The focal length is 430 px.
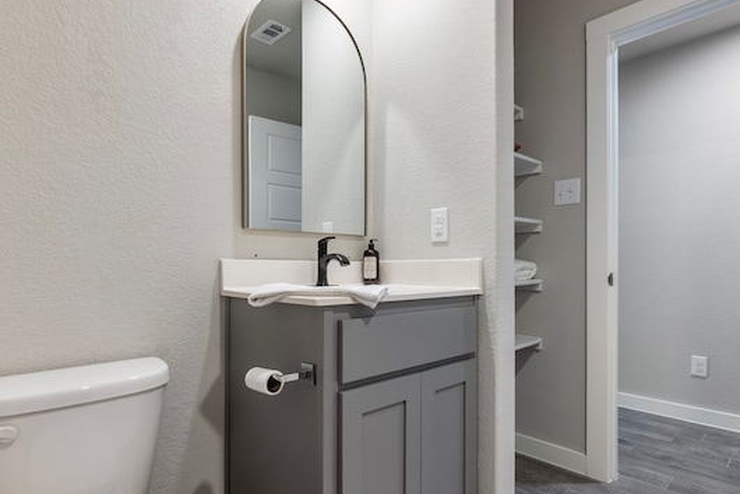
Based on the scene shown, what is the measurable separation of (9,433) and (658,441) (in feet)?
9.27

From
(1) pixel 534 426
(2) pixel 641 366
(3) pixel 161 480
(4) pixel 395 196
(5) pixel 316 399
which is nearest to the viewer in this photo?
(5) pixel 316 399

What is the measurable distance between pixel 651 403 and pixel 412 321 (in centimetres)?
252

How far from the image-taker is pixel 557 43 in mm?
2171

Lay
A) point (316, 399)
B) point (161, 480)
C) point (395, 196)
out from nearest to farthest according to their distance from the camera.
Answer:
point (316, 399)
point (161, 480)
point (395, 196)

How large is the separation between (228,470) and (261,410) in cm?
33

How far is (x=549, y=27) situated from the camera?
2.22 meters

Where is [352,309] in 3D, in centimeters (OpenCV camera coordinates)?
(-4, 16, 106)

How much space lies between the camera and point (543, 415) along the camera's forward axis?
7.04ft

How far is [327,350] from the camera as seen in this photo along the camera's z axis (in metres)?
1.00

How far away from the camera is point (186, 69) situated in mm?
1348

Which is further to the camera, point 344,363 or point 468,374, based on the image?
point 468,374

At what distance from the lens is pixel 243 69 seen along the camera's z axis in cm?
146

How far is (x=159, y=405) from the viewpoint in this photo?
42.1 inches

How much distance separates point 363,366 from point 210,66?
105 centimetres

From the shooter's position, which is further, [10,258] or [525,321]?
[525,321]

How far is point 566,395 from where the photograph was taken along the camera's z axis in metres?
2.06

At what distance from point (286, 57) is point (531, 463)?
2139mm

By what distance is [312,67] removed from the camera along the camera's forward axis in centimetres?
167

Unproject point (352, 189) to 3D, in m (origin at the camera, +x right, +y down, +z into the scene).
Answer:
(-0.07, -0.23, 1.77)

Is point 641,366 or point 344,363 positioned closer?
point 344,363

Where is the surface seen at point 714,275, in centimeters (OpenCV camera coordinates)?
(210, 18, 257)

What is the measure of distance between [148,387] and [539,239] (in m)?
1.87
